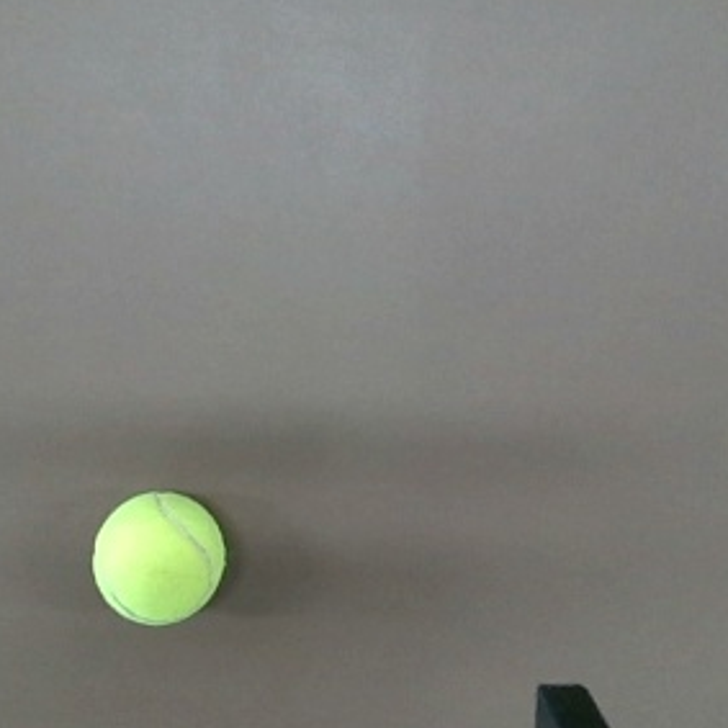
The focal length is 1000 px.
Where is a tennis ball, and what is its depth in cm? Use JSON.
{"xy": [160, 551], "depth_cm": 50.8}
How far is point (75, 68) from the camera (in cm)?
51.3
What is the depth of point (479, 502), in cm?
53.4
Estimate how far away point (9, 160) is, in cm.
51.8
